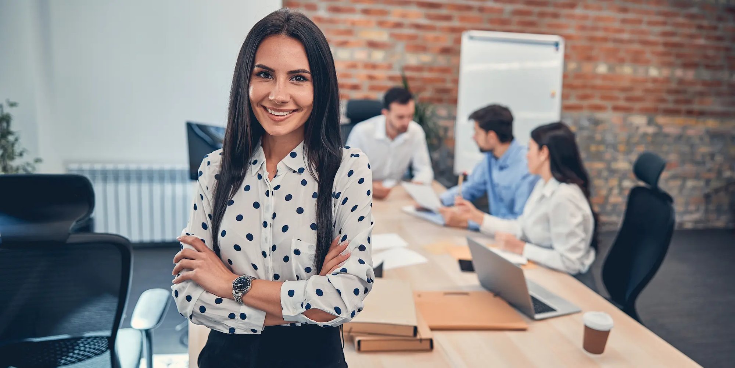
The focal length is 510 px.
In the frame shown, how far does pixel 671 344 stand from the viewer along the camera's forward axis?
9.73 feet

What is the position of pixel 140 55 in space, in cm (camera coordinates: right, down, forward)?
(-172, -98, 383)

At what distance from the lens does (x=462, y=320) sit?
5.04ft

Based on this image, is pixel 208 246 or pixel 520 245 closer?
pixel 208 246

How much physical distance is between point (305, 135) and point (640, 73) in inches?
187

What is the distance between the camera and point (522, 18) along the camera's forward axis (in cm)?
446

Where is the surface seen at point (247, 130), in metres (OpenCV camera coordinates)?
(-0.25, -0.11, 1.07)

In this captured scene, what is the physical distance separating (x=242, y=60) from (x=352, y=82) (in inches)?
132

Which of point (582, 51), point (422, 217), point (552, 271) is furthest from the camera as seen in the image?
point (582, 51)

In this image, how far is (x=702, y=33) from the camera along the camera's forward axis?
487 cm

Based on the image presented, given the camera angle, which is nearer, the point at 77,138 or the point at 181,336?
the point at 181,336

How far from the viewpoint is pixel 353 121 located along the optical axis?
4.04m

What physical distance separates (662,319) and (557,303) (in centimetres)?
203

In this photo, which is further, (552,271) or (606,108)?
(606,108)

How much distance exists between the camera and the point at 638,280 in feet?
6.43

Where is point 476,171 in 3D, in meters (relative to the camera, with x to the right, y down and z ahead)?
(0.70, -0.08, 3.25)

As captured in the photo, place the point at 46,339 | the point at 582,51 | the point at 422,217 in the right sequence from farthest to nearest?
the point at 582,51, the point at 422,217, the point at 46,339

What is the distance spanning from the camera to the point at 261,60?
101cm

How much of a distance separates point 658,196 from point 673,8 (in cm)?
359

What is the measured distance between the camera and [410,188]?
113 inches

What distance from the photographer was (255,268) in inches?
42.2

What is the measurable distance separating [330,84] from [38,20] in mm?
3553

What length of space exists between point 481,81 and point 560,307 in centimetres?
305
